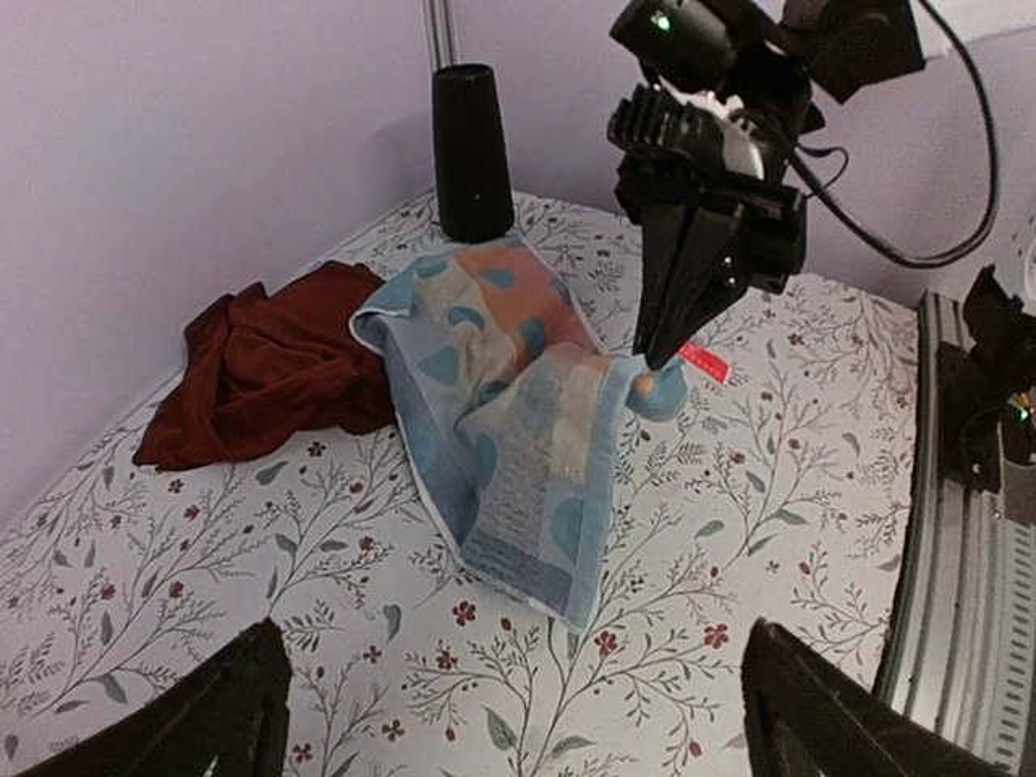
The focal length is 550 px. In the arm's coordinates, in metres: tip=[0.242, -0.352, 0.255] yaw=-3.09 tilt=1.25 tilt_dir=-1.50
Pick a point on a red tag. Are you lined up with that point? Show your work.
Red tag: at (692, 355)
Spot straight below the gripper: (535, 776)
Gap right in the picture ≈ 0.093 m
Gap up in the picture ≈ 0.189 m
Picture right, in the arm's axes = (cos(yaw), sin(yaw)) = (cos(-3.09), sin(-3.09)) = (-0.999, -0.052)
Picture up, in the arm's axes = (-sin(yaw), cos(yaw)) = (0.052, -0.999)
Move = gap right × picture right + gap up × picture up = 0.093 × (-0.999, -0.052) + 0.189 × (0.052, -0.999) = (-0.083, -0.194) m
Goal = tip + move = (0.242, -0.352) + (-0.083, -0.194) = (0.159, -0.546) m
Distance to move = √((-0.083)² + (-0.194)²) = 0.211 m
Lined up (within 0.02 m)? 0.211 ≥ 0.02, so no
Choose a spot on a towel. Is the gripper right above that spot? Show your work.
Towel: at (491, 470)
Spot straight below the gripper: (535, 776)
Gap right in the picture ≈ -0.025 m
Gap up in the picture ≈ 0.182 m
Picture right, in the arm's axes = (cos(yaw), sin(yaw)) = (cos(-3.09), sin(-3.09)) = (-0.999, -0.052)
Picture up, in the arm's axes = (-sin(yaw), cos(yaw)) = (0.052, -0.999)
Move = gap right × picture right + gap up × picture up = -0.025 × (-0.999, -0.052) + 0.182 × (0.052, -0.999) = (0.034, -0.181) m
Goal = tip + move = (0.242, -0.352) + (0.034, -0.181) = (0.276, -0.533) m
Distance to move = √(0.034² + (-0.181)²) = 0.184 m
Lined up (within 0.02 m)? 0.184 ≥ 0.02, so no
